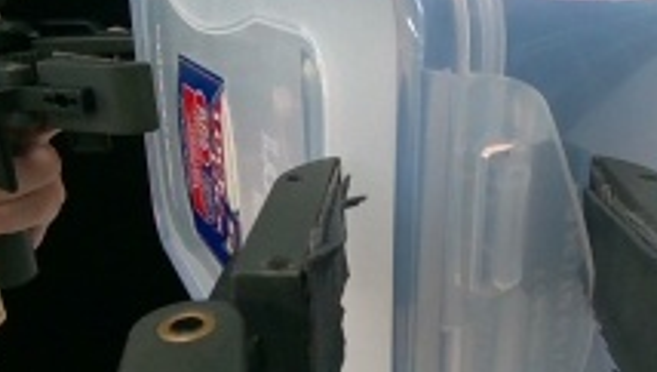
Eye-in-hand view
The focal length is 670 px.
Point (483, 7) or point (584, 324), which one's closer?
Point (483, 7).
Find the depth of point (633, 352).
3.1 inches.
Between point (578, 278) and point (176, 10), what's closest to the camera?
Point (578, 278).
